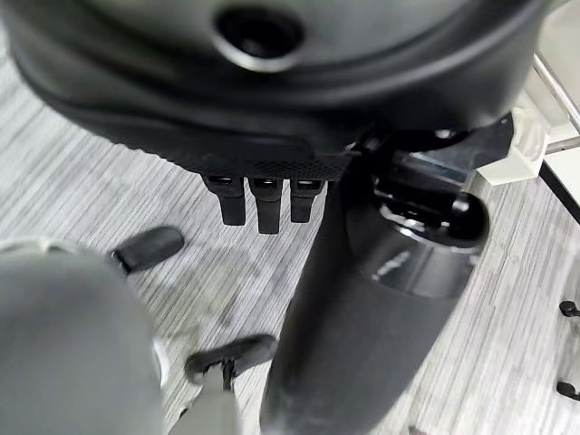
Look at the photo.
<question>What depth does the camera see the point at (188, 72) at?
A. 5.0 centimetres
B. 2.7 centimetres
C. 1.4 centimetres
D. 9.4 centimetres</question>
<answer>A</answer>
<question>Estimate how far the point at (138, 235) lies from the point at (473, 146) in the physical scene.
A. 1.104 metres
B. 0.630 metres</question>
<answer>B</answer>
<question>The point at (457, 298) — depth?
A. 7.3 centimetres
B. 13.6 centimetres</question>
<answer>A</answer>
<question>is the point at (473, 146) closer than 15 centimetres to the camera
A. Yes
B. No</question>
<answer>A</answer>
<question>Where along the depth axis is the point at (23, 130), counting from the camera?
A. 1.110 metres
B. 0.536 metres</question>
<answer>B</answer>
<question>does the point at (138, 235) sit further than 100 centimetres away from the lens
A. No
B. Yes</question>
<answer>A</answer>
